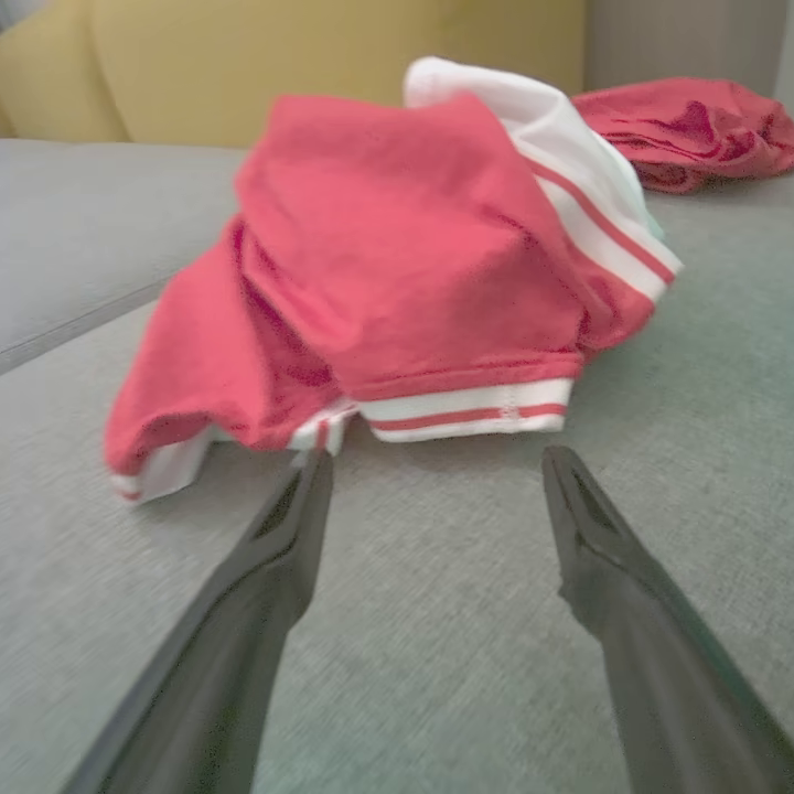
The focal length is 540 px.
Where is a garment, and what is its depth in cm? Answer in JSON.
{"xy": [440, 257], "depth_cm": 15.5}
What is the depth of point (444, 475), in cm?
17.2
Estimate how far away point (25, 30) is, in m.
1.443
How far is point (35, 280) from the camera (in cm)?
48.2
